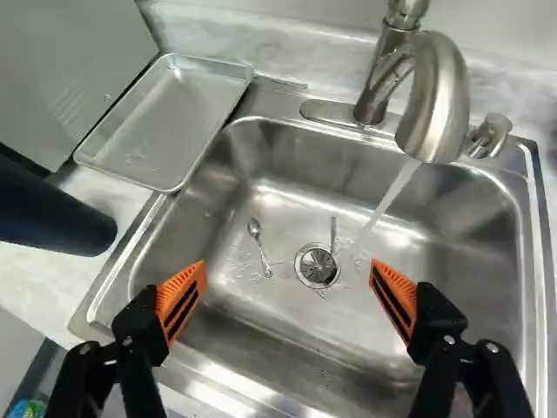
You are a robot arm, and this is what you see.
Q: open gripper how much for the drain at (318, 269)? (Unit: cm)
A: 9.6 centimeters
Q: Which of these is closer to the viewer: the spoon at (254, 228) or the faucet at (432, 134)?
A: the faucet
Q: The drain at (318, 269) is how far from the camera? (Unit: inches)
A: 19.3 inches
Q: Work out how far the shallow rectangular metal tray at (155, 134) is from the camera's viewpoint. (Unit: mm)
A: 383 millimeters
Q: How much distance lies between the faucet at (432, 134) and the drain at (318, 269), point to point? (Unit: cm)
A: 38.9 centimeters
